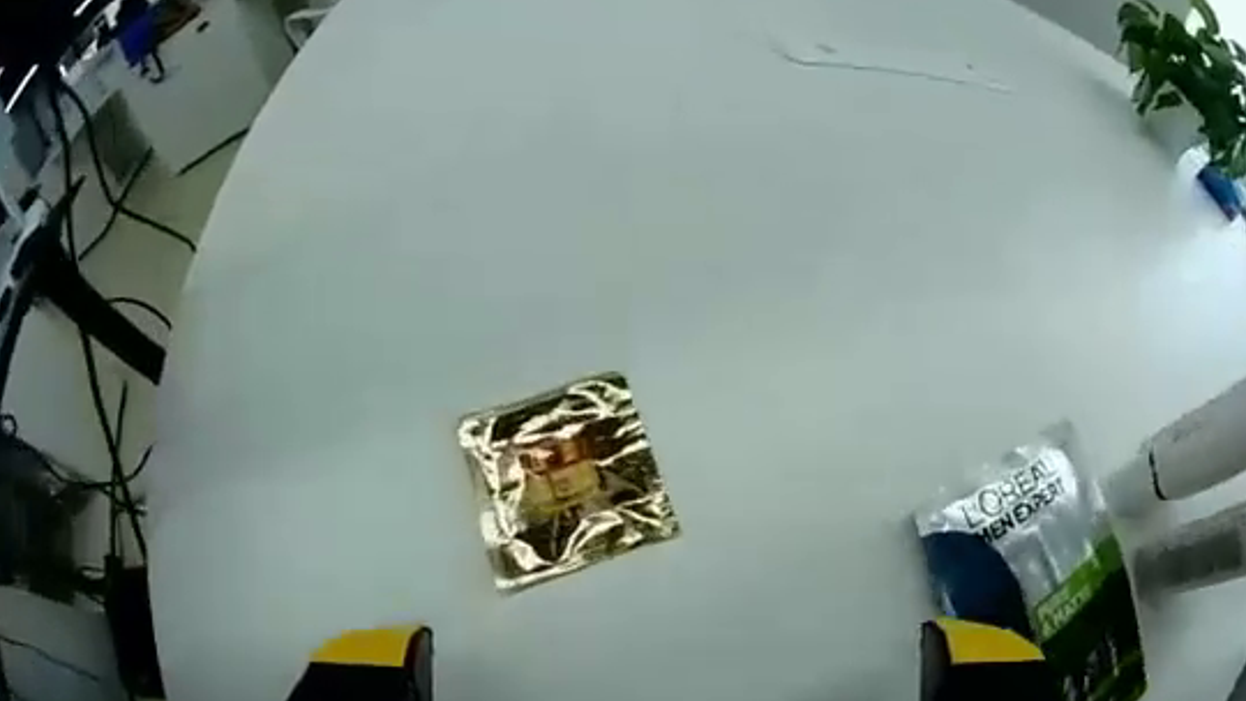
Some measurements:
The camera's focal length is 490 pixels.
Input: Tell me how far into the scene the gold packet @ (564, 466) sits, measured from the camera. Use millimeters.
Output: ~165 mm
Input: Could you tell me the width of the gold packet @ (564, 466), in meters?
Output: ~0.06 m
